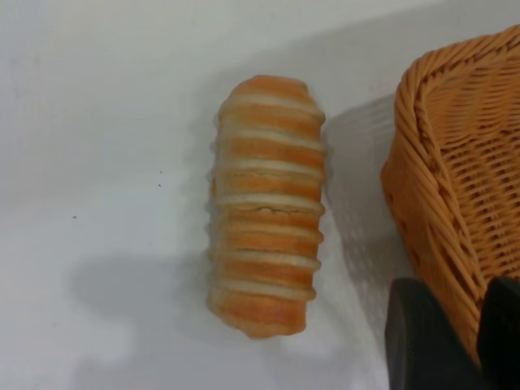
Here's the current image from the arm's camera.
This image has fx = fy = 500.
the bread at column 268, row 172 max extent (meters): 0.146
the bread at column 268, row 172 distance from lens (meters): 0.267
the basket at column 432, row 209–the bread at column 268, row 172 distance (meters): 0.088
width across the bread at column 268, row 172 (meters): 0.061
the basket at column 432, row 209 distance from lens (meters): 0.222
